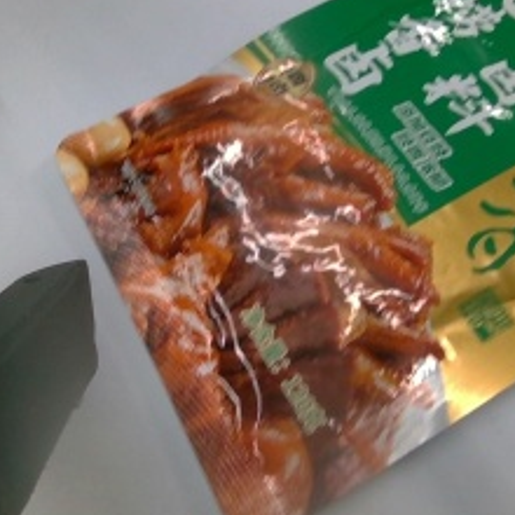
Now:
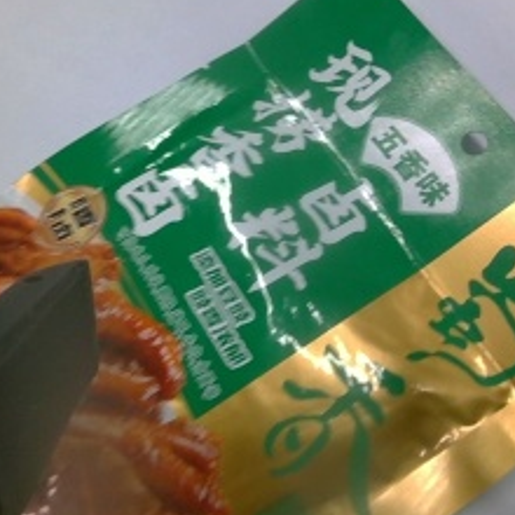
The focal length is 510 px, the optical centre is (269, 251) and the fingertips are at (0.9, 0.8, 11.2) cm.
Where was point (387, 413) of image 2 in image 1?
out of view
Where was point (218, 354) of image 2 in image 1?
[424, 180]
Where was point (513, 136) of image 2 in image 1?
out of view
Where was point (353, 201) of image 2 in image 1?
out of view
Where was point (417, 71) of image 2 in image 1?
out of view
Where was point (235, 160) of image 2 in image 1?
[422, 40]
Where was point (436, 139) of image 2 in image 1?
out of view
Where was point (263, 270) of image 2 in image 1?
[455, 119]
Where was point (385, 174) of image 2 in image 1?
out of view
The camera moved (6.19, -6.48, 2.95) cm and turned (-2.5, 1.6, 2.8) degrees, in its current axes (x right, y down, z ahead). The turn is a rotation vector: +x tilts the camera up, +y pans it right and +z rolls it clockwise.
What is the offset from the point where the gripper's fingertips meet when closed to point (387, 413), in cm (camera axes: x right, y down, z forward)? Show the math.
Same point in image 1: out of view, so can't triangulate
Depth by eye ≈ 14.3 cm
Right of the camera = (x - centre x) · depth / focal length = (387 - 269) · 14.3 / 510 = 3.3 cm
Down from the camera = (y - centre y) · depth / focal length = (413 - 251) · 14.3 / 510 = 4.5 cm
From the fingertips = (right, down, depth) - fingertips = (3.3, 4.5, 14.3) - (0.9, 0.8, 11.2) = (2.4, 3.7, 3.1) cm
Between the fingers? no
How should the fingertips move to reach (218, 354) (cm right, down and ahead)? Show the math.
Same point in image 1: (424, 180)
Lens distortion: small
With the camera's turn undone = (424, 180) rotated by (2.5, -1.6, -2.8) degrees = (405, 151)
Shift in y = 151 - 354 = -203 px
Pixels from centre = 151 - 251 = -100 px
Depth = (focal length · move down - pixels from centre · move ahead) / shift = (510 · (-6.48) - (-100) · 2.95) / (-203) = (-3304.8 - (-295)) / (-203) = -3009.8 / (-203) = 14.8 cm
Right of the camera = (x - centre x) · depth / focal length = (218 - 269) · 14.8 / 510 = -1.5 cm
Down from the camera = (y - centre y) · depth / focal length = (354 - 251) · 14.8 / 510 = 3.0 cm
From the fingertips = (right, down, depth) - fingertips = (-1.5, 3.0, 14.8) - (0.9, 0.8, 11.2) = (-2.4, 2.2, 3.6) cm
Between the fingers? no
